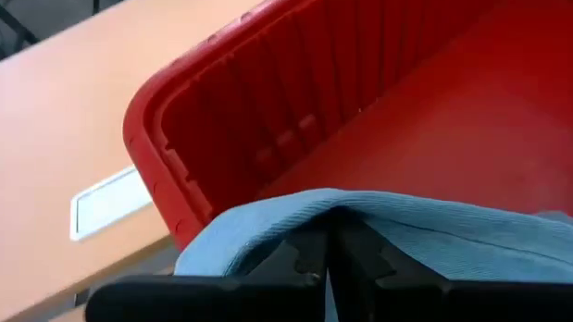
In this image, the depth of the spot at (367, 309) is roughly 60 millimeters.
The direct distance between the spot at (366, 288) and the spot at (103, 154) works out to 533 millimeters.
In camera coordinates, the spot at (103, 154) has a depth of 489 millimeters.
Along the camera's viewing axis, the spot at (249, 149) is 285 millimeters out.
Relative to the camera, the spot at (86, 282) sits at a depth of 389 millimeters.
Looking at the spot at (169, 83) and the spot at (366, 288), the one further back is the spot at (169, 83).
